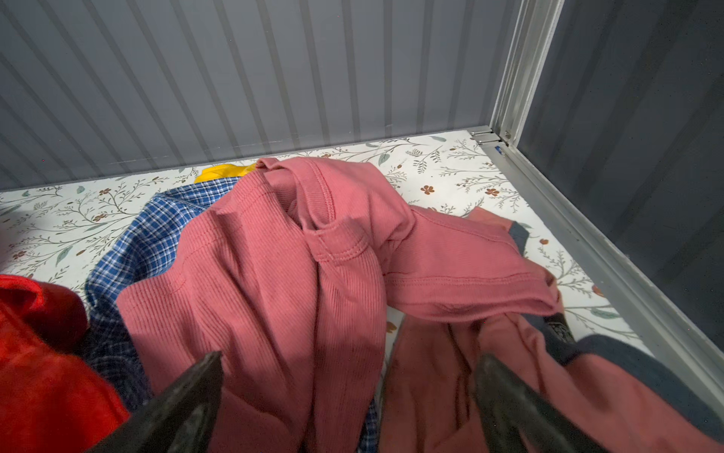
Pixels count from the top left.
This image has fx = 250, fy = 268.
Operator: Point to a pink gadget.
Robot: I can't find the pink gadget in this picture.
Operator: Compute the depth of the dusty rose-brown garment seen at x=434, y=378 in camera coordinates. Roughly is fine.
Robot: The dusty rose-brown garment seen at x=434, y=378 sits about 168 mm away.
